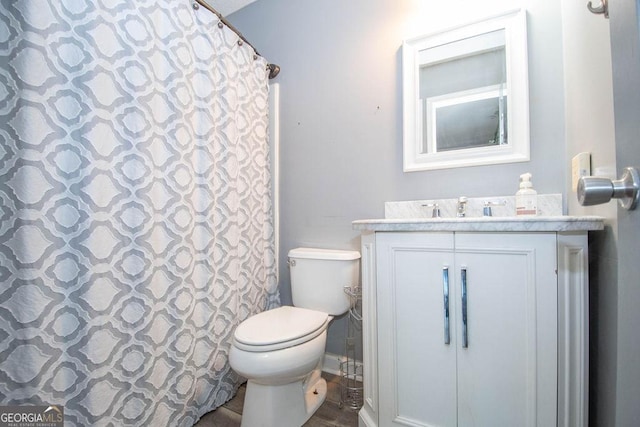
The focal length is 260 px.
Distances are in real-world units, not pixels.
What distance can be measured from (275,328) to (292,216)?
765 mm

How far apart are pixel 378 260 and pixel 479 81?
3.26 ft

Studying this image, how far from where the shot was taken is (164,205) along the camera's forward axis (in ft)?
3.56

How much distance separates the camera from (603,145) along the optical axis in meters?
0.75

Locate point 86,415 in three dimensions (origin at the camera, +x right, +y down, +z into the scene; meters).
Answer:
(-0.76, 0.66, 0.85)

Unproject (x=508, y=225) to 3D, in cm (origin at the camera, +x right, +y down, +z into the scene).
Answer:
(58, 4, 80)

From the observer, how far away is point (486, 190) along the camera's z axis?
1.21 m

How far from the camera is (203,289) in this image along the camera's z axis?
123 cm

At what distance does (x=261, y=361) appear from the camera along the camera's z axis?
98 cm

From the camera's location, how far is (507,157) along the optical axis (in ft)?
3.84

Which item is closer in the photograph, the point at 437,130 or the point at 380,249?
the point at 380,249

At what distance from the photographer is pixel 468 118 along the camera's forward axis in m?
1.25

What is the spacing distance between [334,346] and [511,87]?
1619mm

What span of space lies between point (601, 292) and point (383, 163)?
0.97 meters

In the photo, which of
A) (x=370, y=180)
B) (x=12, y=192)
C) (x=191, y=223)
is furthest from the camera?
(x=370, y=180)

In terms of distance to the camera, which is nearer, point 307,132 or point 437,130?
point 437,130

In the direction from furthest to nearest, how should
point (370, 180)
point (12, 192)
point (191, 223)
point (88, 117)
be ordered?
point (370, 180) → point (191, 223) → point (88, 117) → point (12, 192)

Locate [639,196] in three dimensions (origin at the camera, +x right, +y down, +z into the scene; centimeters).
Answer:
(39, -2, 32)

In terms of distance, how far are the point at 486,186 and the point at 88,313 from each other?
64.6 inches

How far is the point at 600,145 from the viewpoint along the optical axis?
0.77 m

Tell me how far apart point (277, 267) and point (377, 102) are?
120cm

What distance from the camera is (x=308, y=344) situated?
1071mm

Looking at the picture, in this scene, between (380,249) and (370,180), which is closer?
(380,249)
